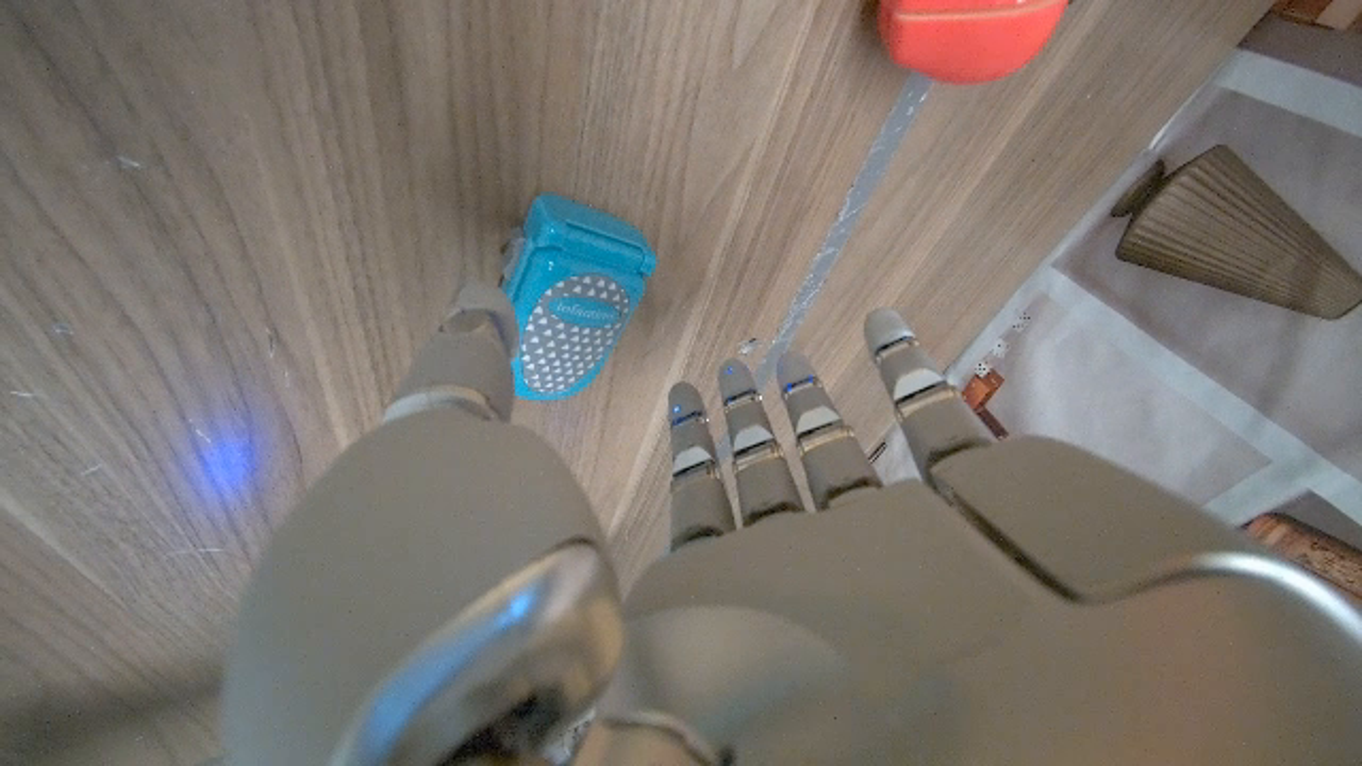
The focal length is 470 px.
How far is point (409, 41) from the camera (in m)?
0.131
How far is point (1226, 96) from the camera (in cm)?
28.4
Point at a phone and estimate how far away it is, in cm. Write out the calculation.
Pixel: (571, 326)
Endpoints: (522, 396), (604, 211)
Span in the image = √((604 − 522)² + (396 − 211)²) = 202 px
True span ≈ 8.0 cm
Depth = focal length × true span ÷ span in the image = 470 × 8.0 ÷ 202 = 18.6 cm
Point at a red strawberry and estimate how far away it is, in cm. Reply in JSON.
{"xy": [969, 32], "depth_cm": 15.8}
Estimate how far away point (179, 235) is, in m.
0.140
